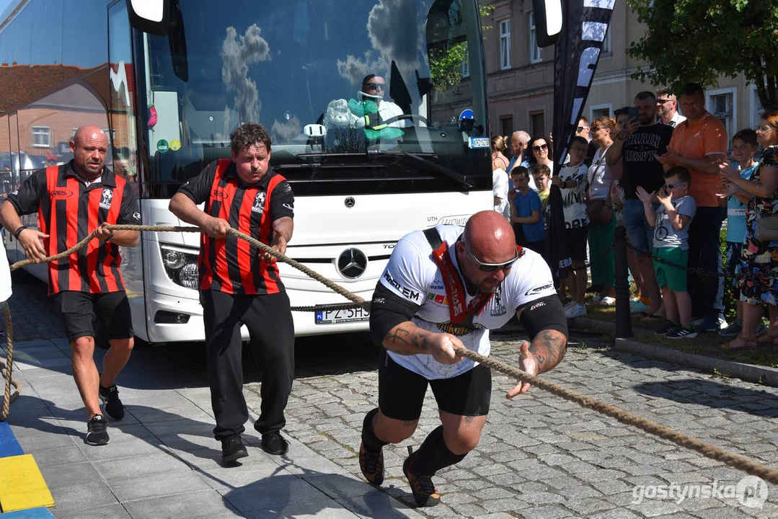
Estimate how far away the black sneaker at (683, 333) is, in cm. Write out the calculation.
Opposite edges: (664, 335), (697, 333)
True span across the line of sight ~ 29.5 cm
Span in pixels = sqrt((697 - 664)**2 + (335 - 333)**2) = 33 px
Focal length ~ 940 px
Depth = focal length * true span / span in pixels = 940 * 29.5 / 33 = 840.3 cm
